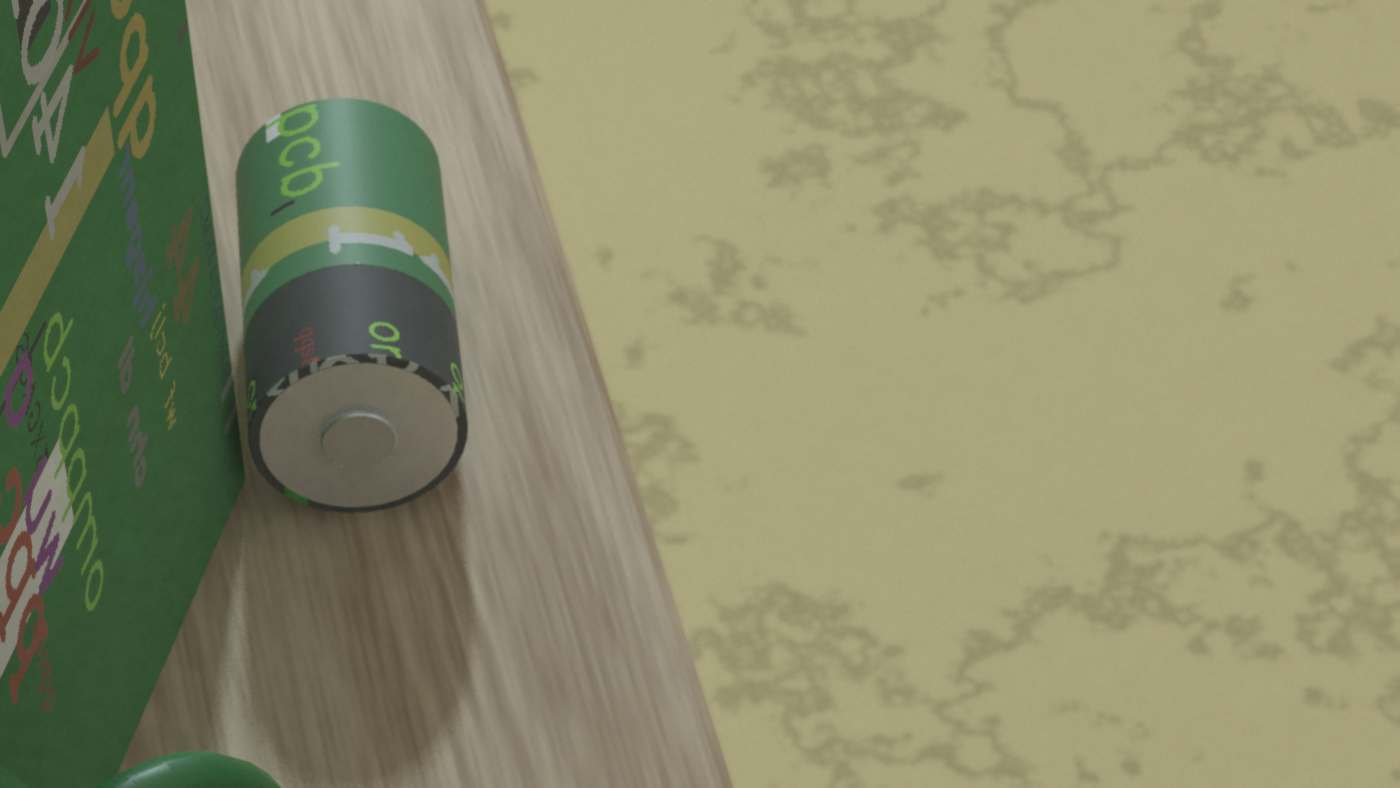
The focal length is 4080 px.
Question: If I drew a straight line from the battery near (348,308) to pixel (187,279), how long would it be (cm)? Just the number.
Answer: 3

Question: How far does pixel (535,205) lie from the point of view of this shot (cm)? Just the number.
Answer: 68

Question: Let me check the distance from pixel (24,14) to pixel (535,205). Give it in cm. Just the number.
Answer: 18

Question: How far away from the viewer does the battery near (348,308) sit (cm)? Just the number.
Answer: 61

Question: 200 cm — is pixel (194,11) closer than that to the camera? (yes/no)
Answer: yes

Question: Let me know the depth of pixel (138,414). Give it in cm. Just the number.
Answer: 57

